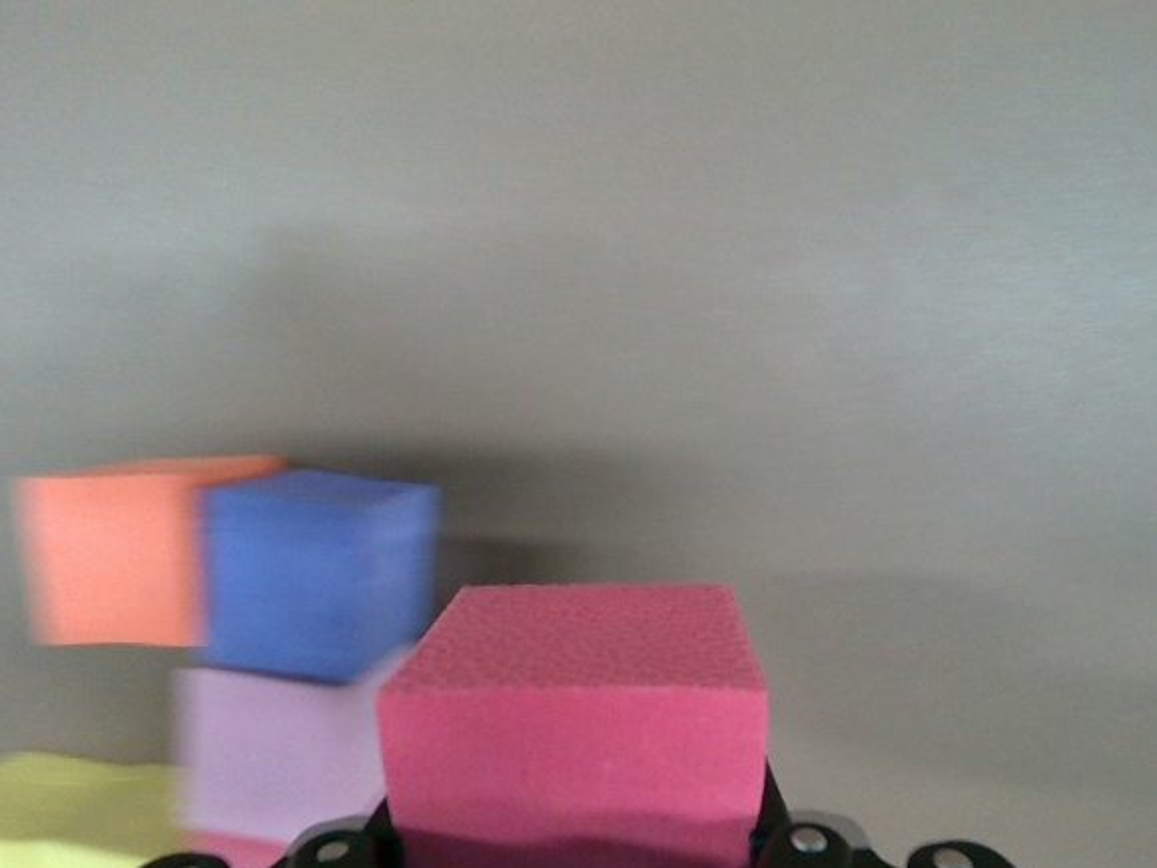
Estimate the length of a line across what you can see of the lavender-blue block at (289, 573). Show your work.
Real span: about 8.3 cm
Edges: (207, 567), (431, 584)
Span in the image = sqrt((431 - 207)^2 + (584 - 567)^2) = 225 px
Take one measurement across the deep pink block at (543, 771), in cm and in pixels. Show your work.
Real span: about 6.0 cm
Edges: (385, 771), (763, 771)
Span in the image = 763 - 385 = 378 px
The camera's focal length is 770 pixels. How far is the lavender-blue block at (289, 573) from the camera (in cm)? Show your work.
Distance = focal length * real span / span in the image = 770 * 8.3 / 225 = 28.4 cm
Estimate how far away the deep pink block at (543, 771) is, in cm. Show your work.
Distance = focal length * real span / span in the image = 770 * 6.0 / 378 = 12.2 cm
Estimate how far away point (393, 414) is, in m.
0.31
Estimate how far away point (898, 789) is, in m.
0.30
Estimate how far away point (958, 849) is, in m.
0.11
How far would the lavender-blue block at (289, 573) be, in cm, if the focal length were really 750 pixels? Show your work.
Distance = focal length * real span / span in the image = 750 * 8.3 / 225 = 27.7 cm
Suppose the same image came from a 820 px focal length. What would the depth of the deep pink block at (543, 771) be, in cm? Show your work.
Distance = focal length * real span / span in the image = 820 * 6.0 / 378 = 13.0 cm
